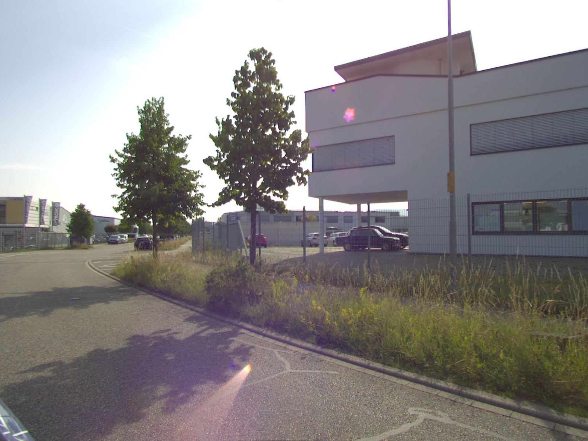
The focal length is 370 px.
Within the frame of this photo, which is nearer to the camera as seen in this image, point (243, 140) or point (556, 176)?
point (243, 140)

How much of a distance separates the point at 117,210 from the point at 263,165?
6.32 meters

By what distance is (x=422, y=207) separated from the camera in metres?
19.7

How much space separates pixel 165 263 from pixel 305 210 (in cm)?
459

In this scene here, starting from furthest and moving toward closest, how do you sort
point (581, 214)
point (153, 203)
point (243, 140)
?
point (581, 214), point (153, 203), point (243, 140)

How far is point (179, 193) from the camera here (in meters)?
11.5

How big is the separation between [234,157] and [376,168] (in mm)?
15140

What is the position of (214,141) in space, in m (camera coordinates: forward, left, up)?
(8.16, 1.80, 1.73)

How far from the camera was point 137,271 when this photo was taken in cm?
1088

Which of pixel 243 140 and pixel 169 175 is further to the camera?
pixel 169 175

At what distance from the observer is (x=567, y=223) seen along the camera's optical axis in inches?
667

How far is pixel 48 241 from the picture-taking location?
44.7 m

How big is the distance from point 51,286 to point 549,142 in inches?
810

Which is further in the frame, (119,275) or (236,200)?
(119,275)

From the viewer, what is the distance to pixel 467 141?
1874cm

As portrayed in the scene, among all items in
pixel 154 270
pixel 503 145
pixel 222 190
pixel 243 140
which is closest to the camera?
pixel 243 140

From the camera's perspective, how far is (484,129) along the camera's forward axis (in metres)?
18.5

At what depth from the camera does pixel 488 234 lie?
59.9ft

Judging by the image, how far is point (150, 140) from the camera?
36.9 feet

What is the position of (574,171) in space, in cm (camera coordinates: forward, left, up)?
(1664, -1238, 209)

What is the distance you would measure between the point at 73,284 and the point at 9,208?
61.8 meters

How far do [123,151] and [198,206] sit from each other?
307 centimetres

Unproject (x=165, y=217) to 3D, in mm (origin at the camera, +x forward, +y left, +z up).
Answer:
(12292, 4376, 120)
